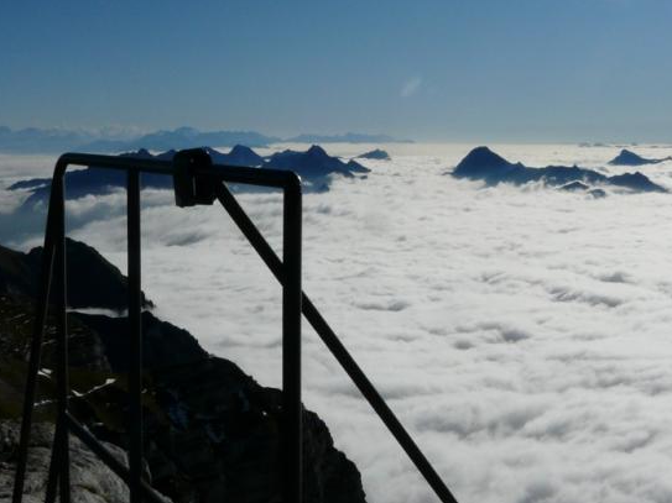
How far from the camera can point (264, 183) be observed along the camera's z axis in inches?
143

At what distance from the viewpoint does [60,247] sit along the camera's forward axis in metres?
6.42

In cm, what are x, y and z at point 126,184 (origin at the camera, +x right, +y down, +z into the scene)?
(-163, -52, 527)

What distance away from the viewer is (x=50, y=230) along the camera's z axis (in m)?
6.33

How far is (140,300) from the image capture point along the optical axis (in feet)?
18.0

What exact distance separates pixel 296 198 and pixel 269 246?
1043mm

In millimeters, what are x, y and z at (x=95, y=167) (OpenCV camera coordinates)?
(-2220, -781, 6228)

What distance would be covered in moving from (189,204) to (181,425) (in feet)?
263

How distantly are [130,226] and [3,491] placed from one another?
11674mm

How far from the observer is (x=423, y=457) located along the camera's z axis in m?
4.76

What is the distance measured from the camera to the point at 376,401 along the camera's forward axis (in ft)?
14.5

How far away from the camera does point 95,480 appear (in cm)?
1843

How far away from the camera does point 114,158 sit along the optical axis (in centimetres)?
561

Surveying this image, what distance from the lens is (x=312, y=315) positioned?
430 cm

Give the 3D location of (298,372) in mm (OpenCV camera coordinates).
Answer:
(-215, 690, 3986)
